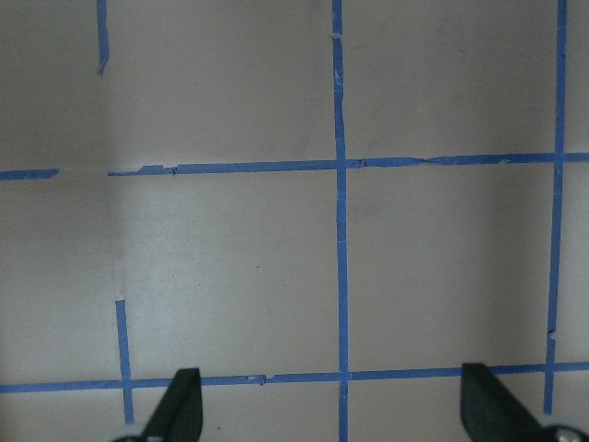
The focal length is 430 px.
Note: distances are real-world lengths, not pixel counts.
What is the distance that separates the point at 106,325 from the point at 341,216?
289mm

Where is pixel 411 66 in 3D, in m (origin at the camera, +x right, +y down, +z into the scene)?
(0.122, -0.163, 0.453)

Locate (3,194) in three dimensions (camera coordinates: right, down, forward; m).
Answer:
(-0.316, -0.028, 0.460)

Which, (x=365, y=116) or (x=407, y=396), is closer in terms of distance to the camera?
(x=365, y=116)

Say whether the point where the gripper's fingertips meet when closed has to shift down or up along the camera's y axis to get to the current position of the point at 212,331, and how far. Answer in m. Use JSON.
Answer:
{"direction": "down", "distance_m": 0.066}

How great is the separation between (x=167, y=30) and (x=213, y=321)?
315mm

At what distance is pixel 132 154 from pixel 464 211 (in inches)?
14.34

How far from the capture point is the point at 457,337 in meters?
0.486

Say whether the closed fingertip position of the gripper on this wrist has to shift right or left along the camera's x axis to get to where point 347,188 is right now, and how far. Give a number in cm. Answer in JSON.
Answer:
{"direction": "right", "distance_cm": 4.4}

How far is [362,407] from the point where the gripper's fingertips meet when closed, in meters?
0.373

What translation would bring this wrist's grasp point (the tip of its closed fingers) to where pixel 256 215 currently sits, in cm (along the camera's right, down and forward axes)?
(-5.5, -6.3, 30.7)

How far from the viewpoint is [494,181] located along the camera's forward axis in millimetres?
467

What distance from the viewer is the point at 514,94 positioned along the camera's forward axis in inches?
18.02

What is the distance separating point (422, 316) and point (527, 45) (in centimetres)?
31.3

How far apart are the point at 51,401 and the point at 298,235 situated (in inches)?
13.37

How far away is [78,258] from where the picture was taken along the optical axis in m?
0.469

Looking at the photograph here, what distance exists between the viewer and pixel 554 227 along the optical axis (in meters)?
0.474

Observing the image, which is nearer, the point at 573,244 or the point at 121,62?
the point at 121,62

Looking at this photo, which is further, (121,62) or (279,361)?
(279,361)

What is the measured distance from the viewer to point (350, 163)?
46.2 cm

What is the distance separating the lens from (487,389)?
125mm

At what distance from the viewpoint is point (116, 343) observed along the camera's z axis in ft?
1.574

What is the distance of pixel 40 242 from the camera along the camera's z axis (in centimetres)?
46.6

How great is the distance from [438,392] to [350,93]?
13.85 inches

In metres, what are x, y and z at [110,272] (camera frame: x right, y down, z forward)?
(-0.204, 0.056, 0.471)
